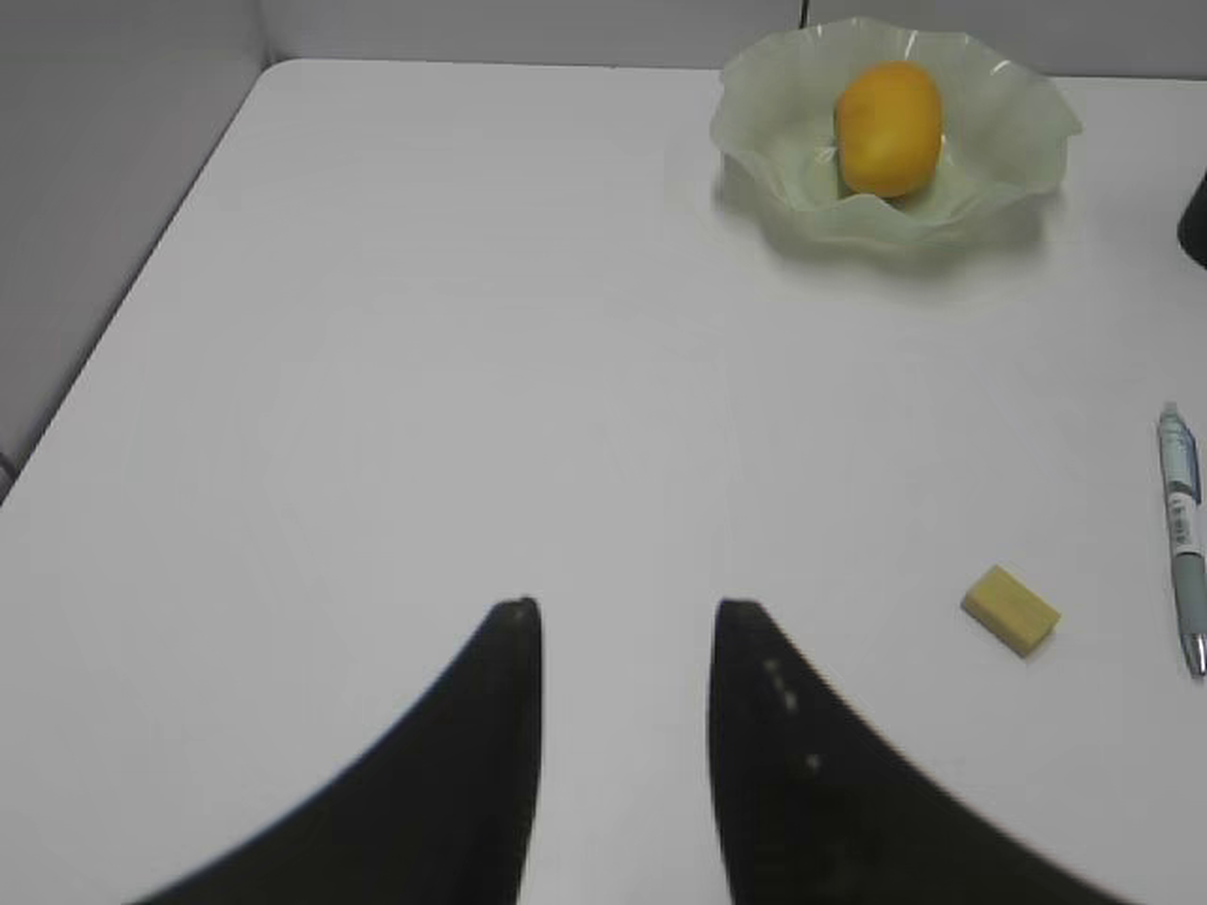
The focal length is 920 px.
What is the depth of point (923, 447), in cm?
44.9
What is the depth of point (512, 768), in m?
0.10
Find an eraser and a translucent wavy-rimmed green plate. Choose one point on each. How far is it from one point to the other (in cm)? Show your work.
Eraser: at (1000, 602), depth ≈ 38.3 cm
Translucent wavy-rimmed green plate: at (1008, 121), depth ≈ 57.9 cm
Gap across the image ≈ 27.4 cm
Depth gap = 57.9 − 38.3 = 19.6 cm
Distance = √(gap across the image² + depth gap²) = √(27.4² + 19.6²) = 33.7 cm
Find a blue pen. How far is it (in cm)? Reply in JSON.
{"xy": [1179, 453], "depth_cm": 43.6}
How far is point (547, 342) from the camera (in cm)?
50.2
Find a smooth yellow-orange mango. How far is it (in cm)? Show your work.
Location: (891, 112)
Opposite edges: (838, 130), (942, 130)
Apparent size = 942 − 838 = 104 px
Real size ≈ 6.0 cm
Depth = focal length × real size / apparent size = 920 × 6.0 / 104 = 53.1 cm
